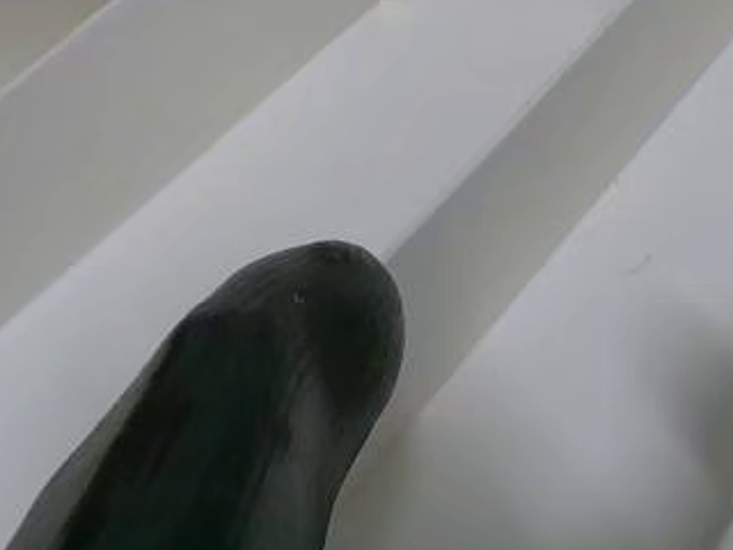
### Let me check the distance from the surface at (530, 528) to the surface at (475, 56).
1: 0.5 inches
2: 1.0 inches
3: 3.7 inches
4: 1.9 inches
3: 3.7 inches

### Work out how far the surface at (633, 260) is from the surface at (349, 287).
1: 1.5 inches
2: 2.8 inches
2: 2.8 inches

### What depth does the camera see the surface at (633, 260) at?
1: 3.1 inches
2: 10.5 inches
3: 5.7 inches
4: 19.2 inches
3: 5.7 inches

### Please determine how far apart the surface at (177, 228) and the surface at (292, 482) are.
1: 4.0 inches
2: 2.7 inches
1: 4.0 inches

